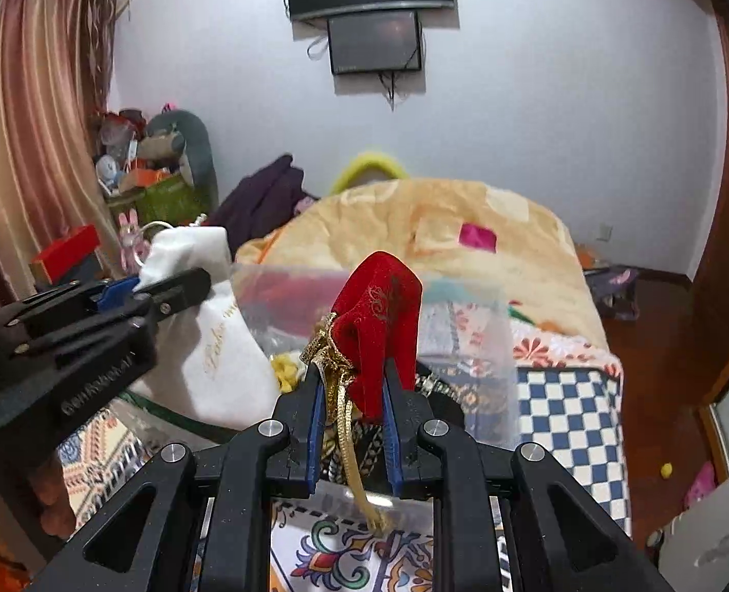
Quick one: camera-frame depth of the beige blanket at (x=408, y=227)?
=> around 69.4 cm
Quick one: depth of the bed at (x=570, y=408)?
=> around 19.6 cm
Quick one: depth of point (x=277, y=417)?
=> around 8.4 cm
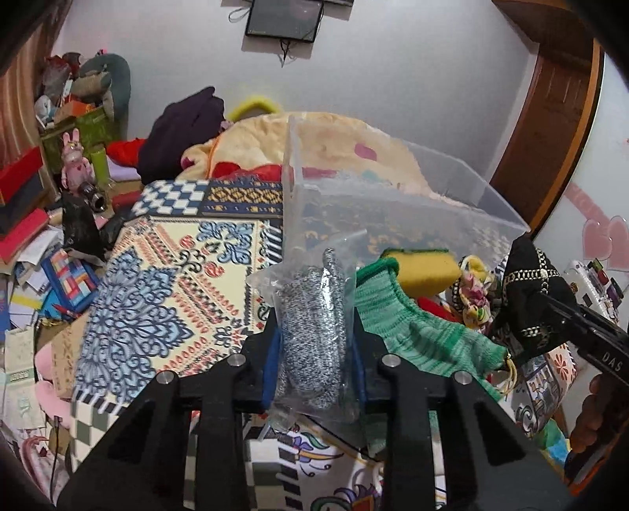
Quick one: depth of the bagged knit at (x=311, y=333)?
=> around 9.4 cm
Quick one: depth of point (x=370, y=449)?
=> around 9.2 cm
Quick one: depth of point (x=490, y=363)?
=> around 7.9 cm
